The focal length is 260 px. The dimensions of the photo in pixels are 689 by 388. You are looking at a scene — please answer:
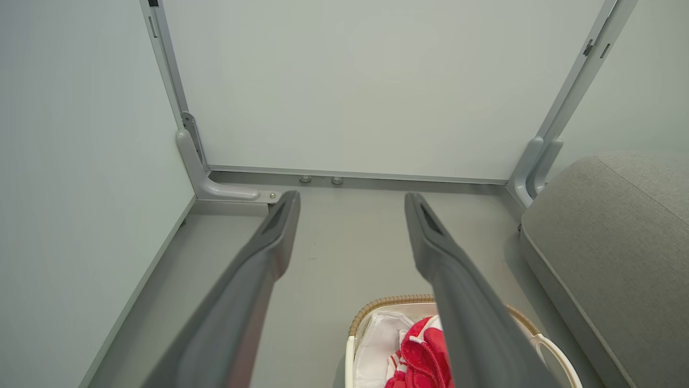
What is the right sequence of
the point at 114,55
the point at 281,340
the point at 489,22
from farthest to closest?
the point at 489,22, the point at 281,340, the point at 114,55

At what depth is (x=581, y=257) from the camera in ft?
1.458

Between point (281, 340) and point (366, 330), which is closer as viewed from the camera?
point (366, 330)

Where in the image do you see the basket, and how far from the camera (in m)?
(387, 302), 0.392 m

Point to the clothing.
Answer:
(417, 355)

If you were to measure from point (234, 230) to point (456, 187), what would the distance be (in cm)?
67.4

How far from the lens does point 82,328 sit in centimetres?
32.3

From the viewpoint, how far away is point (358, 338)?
366 mm

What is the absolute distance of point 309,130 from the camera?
0.681 metres

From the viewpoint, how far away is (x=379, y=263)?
604 millimetres

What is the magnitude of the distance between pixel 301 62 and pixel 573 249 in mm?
650

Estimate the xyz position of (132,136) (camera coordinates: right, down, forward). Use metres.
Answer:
(-0.332, -0.077, 0.402)

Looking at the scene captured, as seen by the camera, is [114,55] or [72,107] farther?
[114,55]

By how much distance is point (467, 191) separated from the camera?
2.738 ft

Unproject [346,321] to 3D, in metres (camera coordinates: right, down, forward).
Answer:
(0.005, 0.259, 0.497)

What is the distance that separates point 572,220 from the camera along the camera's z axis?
469 mm

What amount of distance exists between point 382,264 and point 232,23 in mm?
600

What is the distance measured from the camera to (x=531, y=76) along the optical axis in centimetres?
61.6

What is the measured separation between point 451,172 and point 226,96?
2.104 feet
